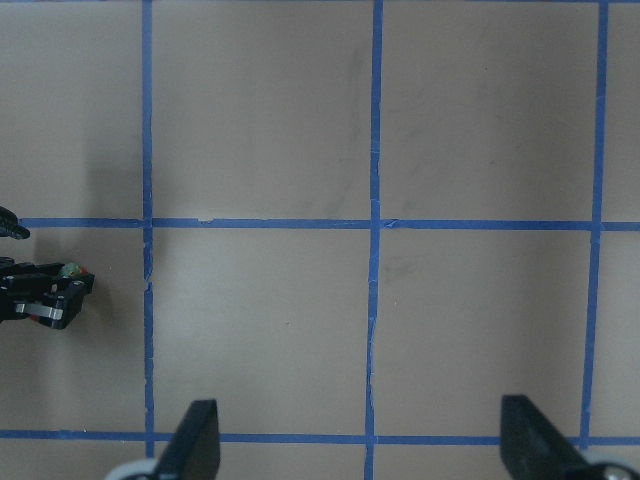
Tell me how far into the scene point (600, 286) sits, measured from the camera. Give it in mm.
approx. 500 mm
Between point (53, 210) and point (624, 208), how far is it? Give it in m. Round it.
approx. 0.61 m
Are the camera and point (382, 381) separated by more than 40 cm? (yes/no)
yes
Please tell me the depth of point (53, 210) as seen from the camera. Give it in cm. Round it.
approx. 50 cm
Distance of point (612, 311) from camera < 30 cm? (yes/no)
no
